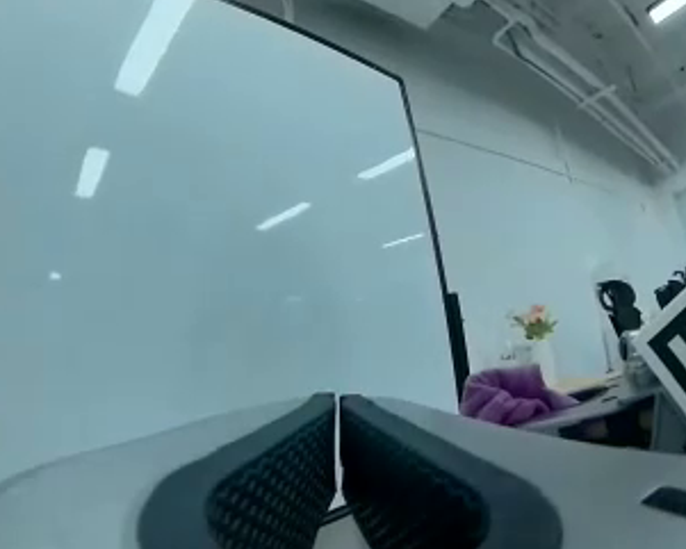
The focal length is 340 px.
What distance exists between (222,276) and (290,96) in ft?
1.188

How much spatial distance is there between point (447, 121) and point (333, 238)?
6.054 ft

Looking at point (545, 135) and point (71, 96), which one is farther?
point (545, 135)

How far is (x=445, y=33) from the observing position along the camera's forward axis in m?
2.225

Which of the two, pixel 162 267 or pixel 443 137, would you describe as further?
pixel 443 137

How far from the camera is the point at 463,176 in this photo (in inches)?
77.83

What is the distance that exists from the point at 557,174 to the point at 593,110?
912 mm

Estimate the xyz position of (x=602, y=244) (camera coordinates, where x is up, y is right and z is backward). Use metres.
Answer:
(0.206, 2.394, -2.734)

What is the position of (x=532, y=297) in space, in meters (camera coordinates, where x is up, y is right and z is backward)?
(-0.170, 1.209, -2.062)

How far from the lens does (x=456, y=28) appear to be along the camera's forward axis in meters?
2.322

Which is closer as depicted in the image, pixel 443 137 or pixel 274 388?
pixel 274 388

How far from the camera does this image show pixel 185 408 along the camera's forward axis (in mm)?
377

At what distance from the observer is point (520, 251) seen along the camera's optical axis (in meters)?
2.101

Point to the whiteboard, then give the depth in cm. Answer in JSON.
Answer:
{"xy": [64, 267], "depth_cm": 31.9}

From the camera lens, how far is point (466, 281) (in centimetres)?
182.5

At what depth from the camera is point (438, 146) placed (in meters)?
1.918

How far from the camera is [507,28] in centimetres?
174.4

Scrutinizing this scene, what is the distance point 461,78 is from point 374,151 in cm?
207.3
